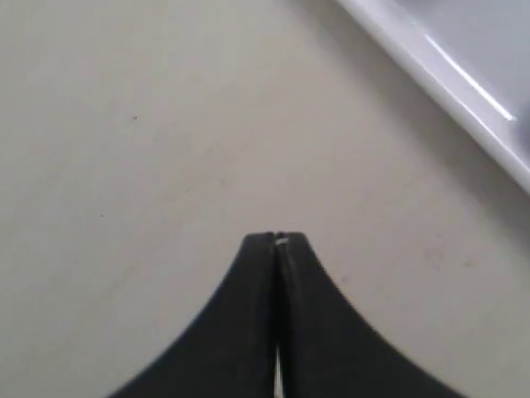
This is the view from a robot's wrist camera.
Work out how far left or right the white rectangular tray at pixel (492, 33) is from the claw.
right 8.9 centimeters
How far is it, along the gripper's heading, from the fingertips to the white rectangular tray at pixel (492, 33)?
11.7 centimeters
Q: Based on the wrist camera image, which vertical direction must the end effector shift to point directly at the white rectangular tray at pixel (492, 33)?
up
